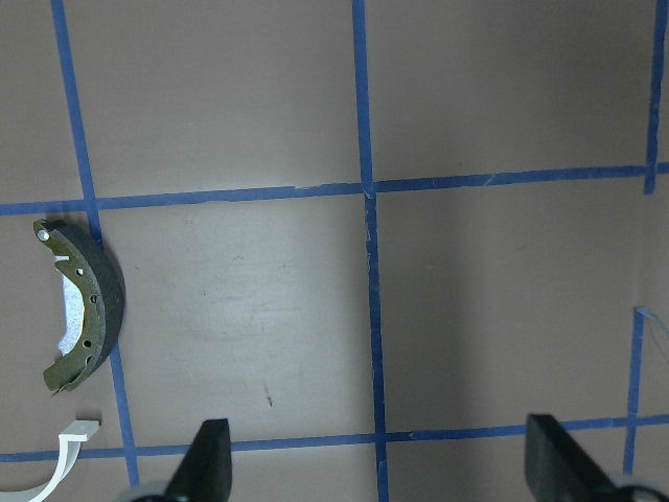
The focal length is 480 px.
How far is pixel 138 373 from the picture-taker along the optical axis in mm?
451

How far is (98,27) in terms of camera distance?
0.391m

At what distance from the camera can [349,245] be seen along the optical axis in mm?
428

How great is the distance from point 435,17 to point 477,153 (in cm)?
11.5

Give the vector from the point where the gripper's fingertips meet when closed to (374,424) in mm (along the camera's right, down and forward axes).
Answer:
(23, 106, 303)

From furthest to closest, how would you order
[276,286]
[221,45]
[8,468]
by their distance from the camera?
[8,468], [276,286], [221,45]

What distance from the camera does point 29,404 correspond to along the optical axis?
1.499ft

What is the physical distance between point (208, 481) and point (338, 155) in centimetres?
32.4

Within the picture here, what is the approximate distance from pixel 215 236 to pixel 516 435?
340mm

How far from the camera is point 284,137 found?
1.342ft

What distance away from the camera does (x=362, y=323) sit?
17.41 inches

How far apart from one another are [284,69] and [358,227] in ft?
0.474

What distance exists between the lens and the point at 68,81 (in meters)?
0.399

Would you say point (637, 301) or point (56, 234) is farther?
point (637, 301)

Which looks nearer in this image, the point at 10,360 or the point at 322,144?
the point at 322,144

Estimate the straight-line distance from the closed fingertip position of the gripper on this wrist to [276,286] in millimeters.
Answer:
284

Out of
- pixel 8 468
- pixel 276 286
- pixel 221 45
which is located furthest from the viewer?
pixel 8 468

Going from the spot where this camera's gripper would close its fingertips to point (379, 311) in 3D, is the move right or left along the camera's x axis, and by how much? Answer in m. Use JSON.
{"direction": "right", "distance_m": 0.026}

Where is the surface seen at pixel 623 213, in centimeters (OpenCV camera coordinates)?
(25.0, -3.4, 42.3)

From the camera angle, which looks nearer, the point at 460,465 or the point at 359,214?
the point at 359,214

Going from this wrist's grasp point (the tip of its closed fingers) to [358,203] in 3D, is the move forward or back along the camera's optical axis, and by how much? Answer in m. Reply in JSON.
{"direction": "forward", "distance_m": 0.260}

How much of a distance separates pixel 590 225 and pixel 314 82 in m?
0.269

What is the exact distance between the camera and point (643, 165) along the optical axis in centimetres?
41.5

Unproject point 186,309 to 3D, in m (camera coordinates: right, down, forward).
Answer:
(-0.136, 0.051, 0.439)

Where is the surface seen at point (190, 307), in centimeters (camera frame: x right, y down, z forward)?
(-13.3, 5.0, 43.9)

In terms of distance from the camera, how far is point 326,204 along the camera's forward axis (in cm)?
42.0

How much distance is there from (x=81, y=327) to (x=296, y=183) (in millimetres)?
229
